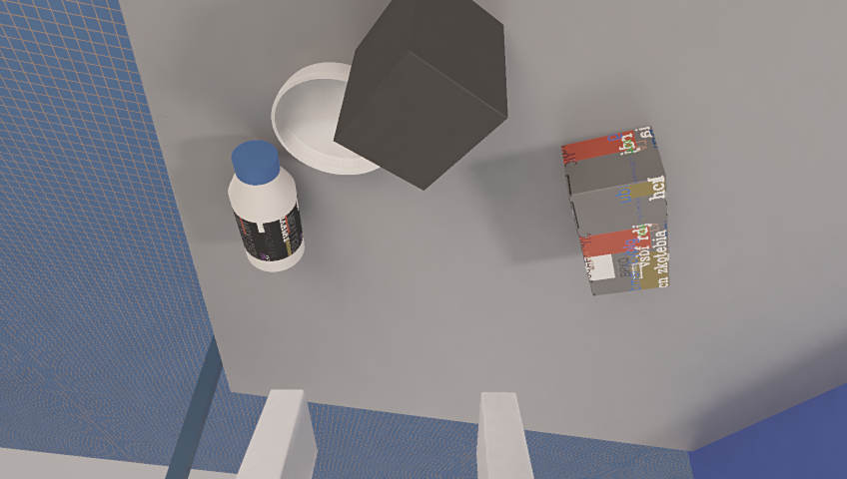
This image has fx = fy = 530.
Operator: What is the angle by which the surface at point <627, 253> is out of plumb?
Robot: Approximately 90 deg.
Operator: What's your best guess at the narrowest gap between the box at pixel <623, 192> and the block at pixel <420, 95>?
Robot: Approximately 9.1cm.
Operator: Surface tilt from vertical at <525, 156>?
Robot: Approximately 90 deg.
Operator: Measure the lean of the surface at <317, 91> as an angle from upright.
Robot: Approximately 90 deg.
